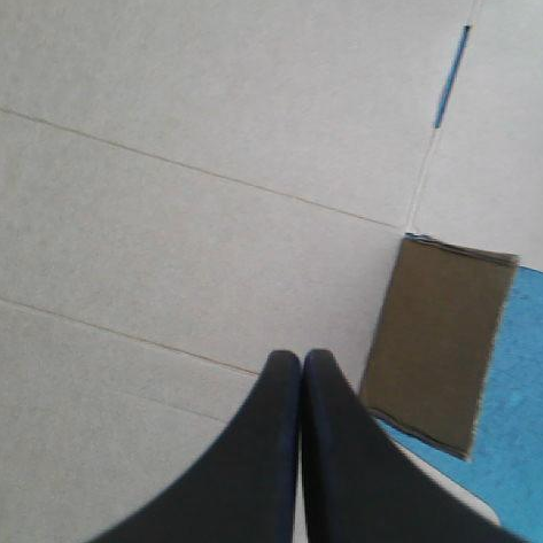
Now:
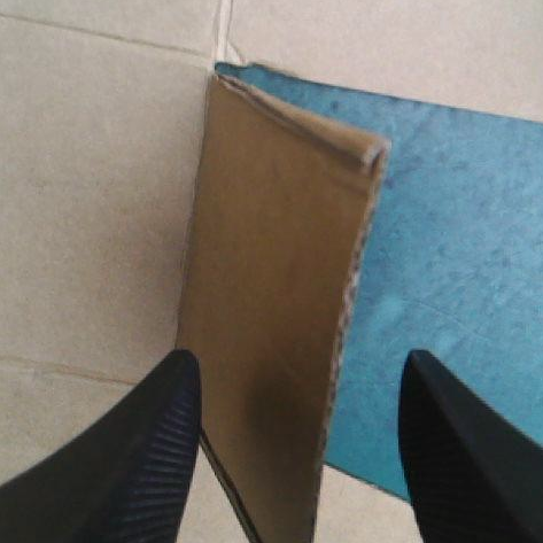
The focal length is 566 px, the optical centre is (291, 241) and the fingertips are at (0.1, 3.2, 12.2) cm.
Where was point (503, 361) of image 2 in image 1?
out of view
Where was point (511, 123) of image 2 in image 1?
out of view
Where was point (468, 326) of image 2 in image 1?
[528, 389]
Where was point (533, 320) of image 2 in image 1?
out of view
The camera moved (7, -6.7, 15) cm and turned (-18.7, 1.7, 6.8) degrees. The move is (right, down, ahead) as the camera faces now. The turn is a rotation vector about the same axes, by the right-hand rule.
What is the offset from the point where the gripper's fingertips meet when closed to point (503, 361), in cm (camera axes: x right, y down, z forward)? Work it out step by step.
Same point in image 1: out of view, so can't triangulate
Depth by eye ≈ 18.3 cm
Right of the camera = (x - centre x) * depth / focal length = (503 - 291) * 18.3 / 566 = 6.9 cm
Down from the camera = (y - centre y) * depth / focal length = (361 - 241) * 18.3 / 566 = 3.9 cm
From the fingertips = (right, down, depth) - fingertips = (6.9, 3.9, 18.3) - (0.1, 3.2, 12.2) = (6.8, 0.7, 6.1) cm
Between the fingers? no
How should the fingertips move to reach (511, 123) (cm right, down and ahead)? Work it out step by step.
Same point in image 1: out of view, so can't triangulate
Depth by eye ≈ 16.4 cm
Right of the camera = (x - centre x) * depth / focal length = (511 - 291) * 16.4 / 566 = 6.4 cm
Down from the camera = (y - centre y) * depth / focal length = (123 - 241) * 16.4 / 566 = -3.4 cm
From the fingertips = (right, down, depth) - fingertips = (6.4, -3.4, 16.4) - (0.1, 3.2, 12.2) = (6.3, -6.6, 4.2) cm
Between the fingers? no
